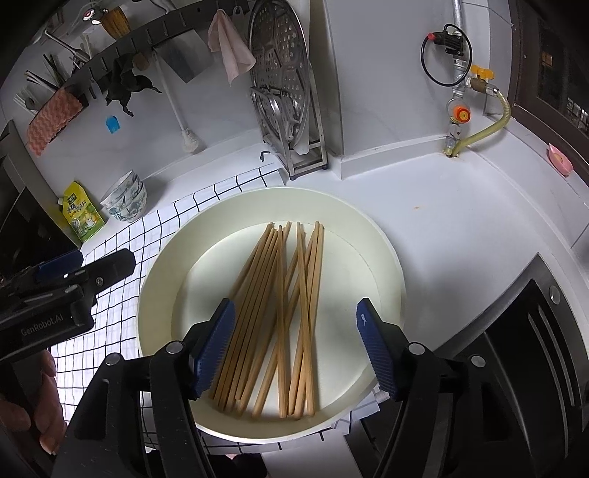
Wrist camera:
I'm trying to figure out if the spot at pixel (232, 183) or the spot at pixel (373, 382) is closer to the camera. Which? Format: JSON
Answer: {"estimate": "spot at pixel (373, 382)"}
Please report the distance between the lens and the spot at pixel (345, 197). Answer in inches. Format: JSON
Answer: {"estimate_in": 14.7}
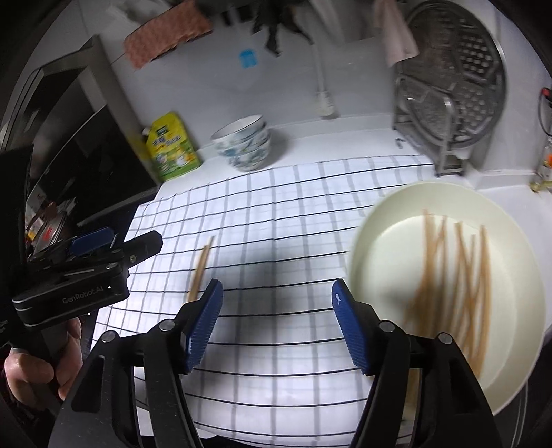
I'm trying to figure out if the spot at pixel (329, 378) or the spot at pixel (296, 140) is closer to the camera. Which? Format: JSON
Answer: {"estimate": "spot at pixel (329, 378)"}
Please report the distance between the lens and the spot at pixel (254, 161). Answer in inches. Format: JSON
Answer: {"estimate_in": 16.5}
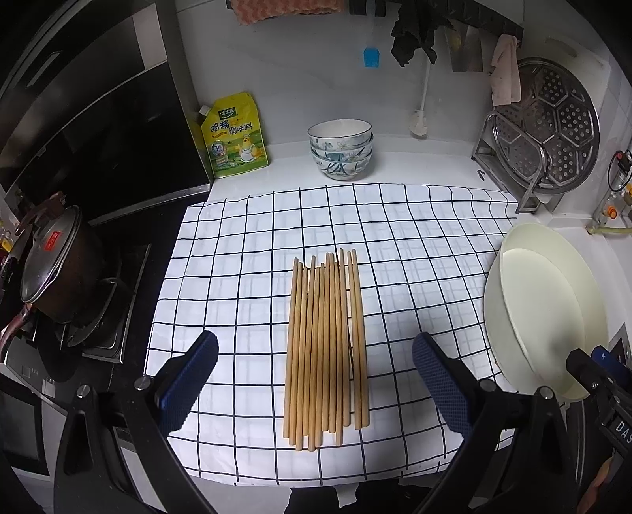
I'm trying to figure out if the spot at pixel (213, 428) or the spot at pixel (131, 134) is closer to the camera. Which? Format: JSON
Answer: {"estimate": "spot at pixel (213, 428)"}
Please report the distance between the lens and the spot at pixel (168, 255). Answer in inches. Format: JSON
Answer: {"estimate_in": 14.6}
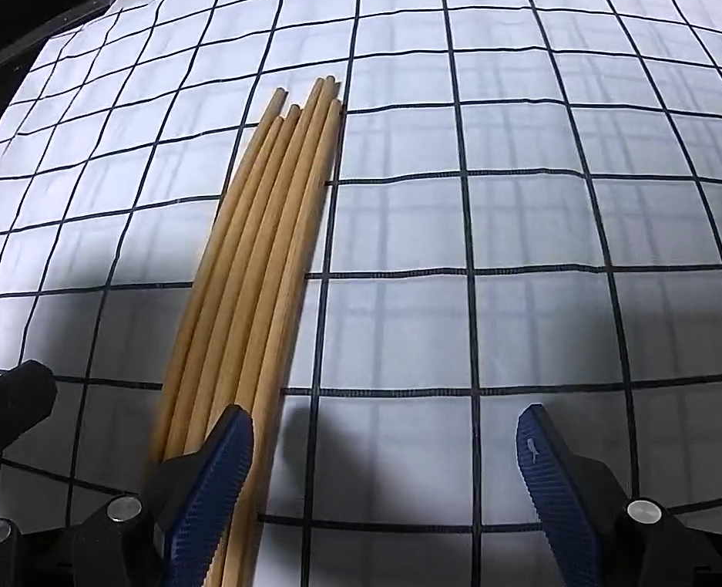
I'm trying to figure out if the spot at pixel (714, 307) or the spot at pixel (622, 207) is closer to the camera. Which? Format: JSON
Answer: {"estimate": "spot at pixel (714, 307)"}
Please report the distance between the lens and the spot at pixel (387, 212). Answer in inches. Format: JSON
Answer: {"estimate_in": 6.4}
